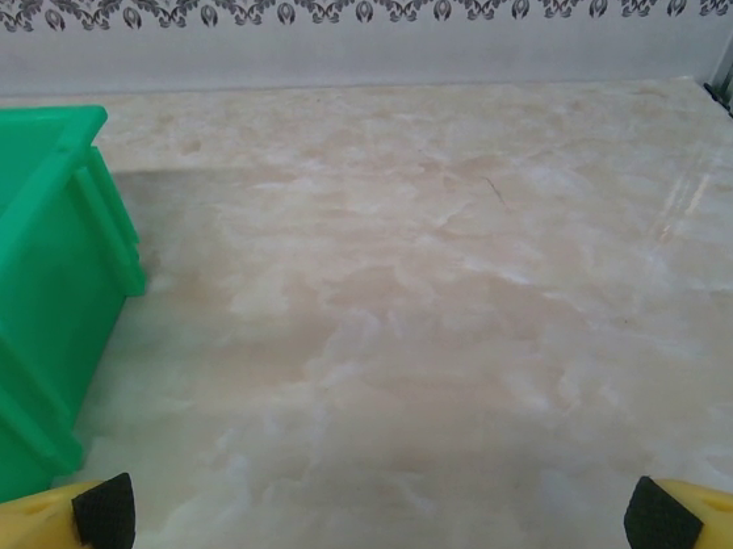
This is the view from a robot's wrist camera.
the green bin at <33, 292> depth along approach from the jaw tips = 3.4 inches
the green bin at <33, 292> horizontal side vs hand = left
